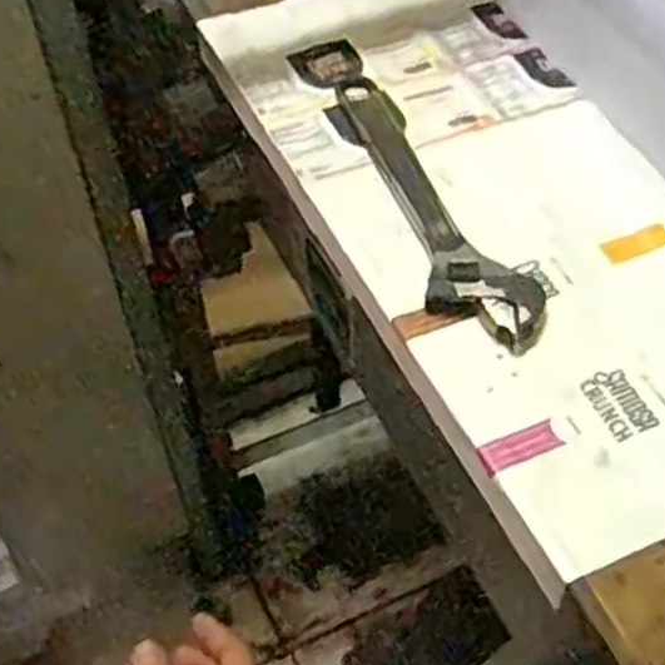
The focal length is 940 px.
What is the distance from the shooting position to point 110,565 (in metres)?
1.071

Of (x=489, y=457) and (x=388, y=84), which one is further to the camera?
(x=388, y=84)

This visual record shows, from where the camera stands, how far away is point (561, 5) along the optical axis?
2.167ft

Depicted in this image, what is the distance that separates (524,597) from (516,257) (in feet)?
2.174

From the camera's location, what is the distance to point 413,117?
24.65 inches

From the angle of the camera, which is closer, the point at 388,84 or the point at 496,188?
the point at 496,188

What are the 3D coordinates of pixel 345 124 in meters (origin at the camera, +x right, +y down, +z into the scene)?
(0.010, -0.131, 0.625)

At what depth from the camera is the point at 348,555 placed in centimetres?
115.4

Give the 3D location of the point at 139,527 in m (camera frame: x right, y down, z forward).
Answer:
(-0.217, 0.225, 1.074)

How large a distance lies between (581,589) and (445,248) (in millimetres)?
212

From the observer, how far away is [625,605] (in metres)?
0.407

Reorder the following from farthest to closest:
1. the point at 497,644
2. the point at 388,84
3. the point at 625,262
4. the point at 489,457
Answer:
the point at 497,644 > the point at 388,84 > the point at 625,262 > the point at 489,457

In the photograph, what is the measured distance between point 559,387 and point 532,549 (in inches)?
3.67

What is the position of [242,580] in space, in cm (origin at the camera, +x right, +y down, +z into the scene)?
(-11.0, 30.8, 114.9)

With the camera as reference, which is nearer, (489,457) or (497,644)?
(489,457)

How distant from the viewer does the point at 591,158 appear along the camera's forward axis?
1.959ft

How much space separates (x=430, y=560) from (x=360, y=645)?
0.441 ft

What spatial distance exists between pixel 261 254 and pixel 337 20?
0.680 meters

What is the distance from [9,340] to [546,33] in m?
0.485

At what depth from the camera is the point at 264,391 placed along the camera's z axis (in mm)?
1283

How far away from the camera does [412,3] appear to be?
71.0 centimetres

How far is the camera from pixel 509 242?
55.2cm

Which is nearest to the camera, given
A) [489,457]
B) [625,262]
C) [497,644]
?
[489,457]
